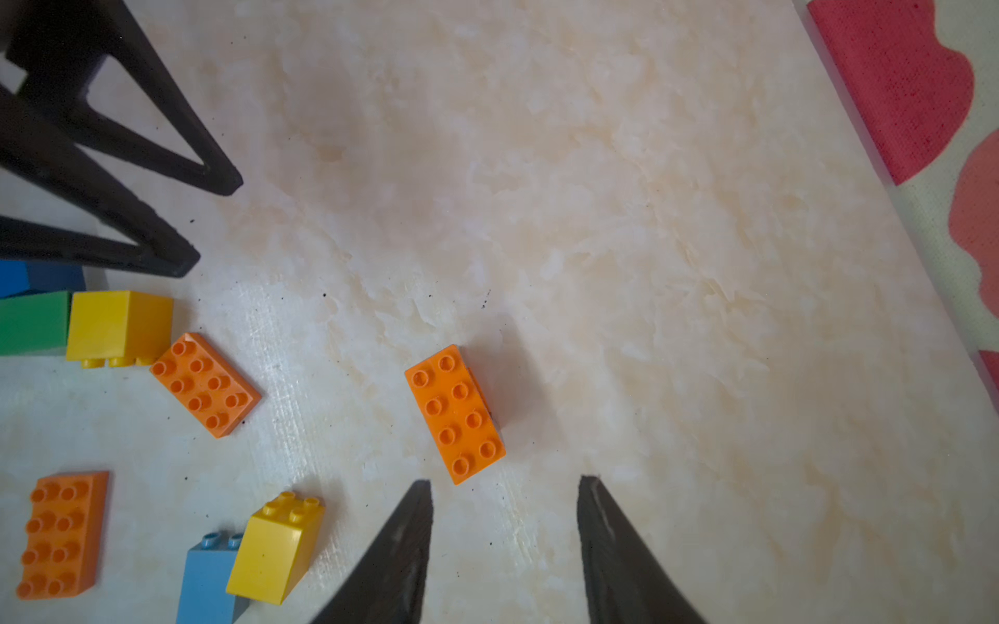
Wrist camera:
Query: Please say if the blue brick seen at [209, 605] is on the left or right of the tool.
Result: left
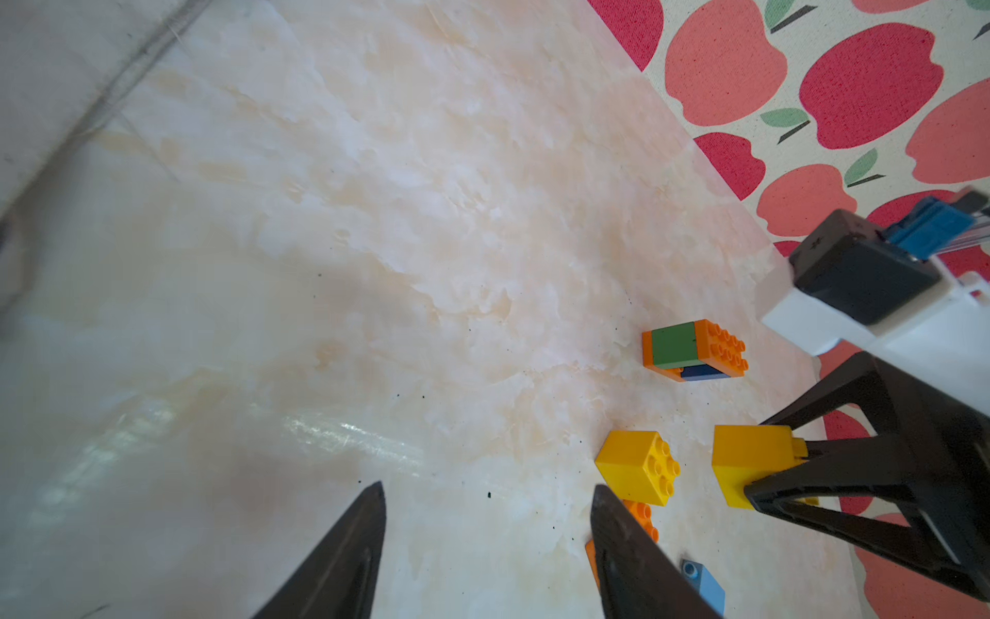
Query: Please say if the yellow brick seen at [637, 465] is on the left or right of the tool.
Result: right
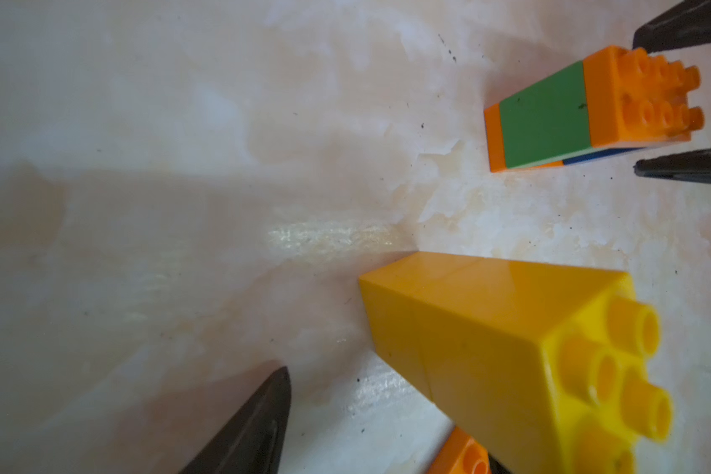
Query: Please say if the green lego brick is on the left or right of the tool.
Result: right
